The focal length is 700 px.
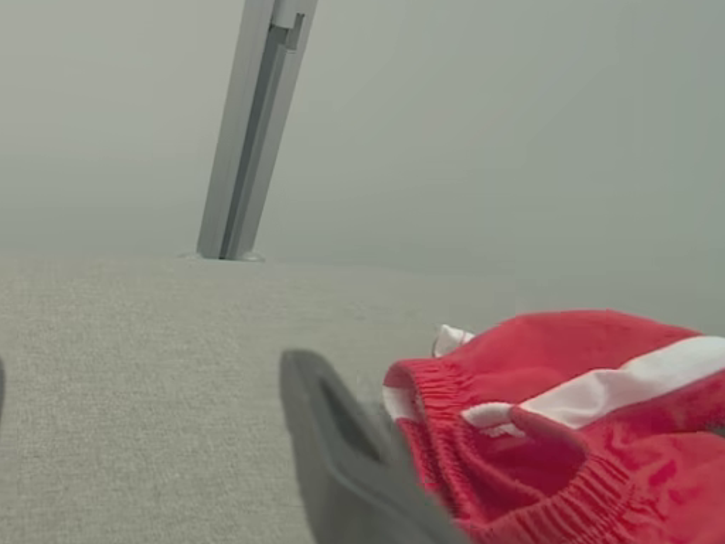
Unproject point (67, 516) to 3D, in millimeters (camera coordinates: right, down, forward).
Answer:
(-99, 85, 225)

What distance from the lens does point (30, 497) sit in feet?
0.743

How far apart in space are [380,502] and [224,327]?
0.300 meters

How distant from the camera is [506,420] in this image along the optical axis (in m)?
0.292

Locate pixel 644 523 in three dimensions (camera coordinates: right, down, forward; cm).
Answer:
(8.9, 8.2, 26.0)

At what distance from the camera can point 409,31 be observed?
0.694 metres

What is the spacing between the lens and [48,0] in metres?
0.544

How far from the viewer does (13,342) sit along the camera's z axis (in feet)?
0.996

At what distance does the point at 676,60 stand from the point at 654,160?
0.382ft

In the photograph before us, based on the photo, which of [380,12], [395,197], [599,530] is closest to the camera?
[599,530]

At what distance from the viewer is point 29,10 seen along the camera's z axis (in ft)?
1.770

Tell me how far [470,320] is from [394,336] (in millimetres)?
70

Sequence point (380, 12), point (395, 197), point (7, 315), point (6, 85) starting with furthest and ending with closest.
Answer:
point (395, 197) → point (380, 12) → point (6, 85) → point (7, 315)

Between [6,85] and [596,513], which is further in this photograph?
[6,85]

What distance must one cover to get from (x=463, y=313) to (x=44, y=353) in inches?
10.71

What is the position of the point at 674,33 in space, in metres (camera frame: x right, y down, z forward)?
(0.307, -0.243, 0.822)

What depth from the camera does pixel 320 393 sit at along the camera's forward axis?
9.6 cm

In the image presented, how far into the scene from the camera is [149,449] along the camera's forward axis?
0.266 meters

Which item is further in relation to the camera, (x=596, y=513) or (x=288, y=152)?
(x=288, y=152)

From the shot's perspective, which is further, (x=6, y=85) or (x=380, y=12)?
(x=380, y=12)

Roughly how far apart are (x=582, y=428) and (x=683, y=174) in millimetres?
721

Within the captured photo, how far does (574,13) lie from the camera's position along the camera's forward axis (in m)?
0.758

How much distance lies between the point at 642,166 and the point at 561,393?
2.164 feet
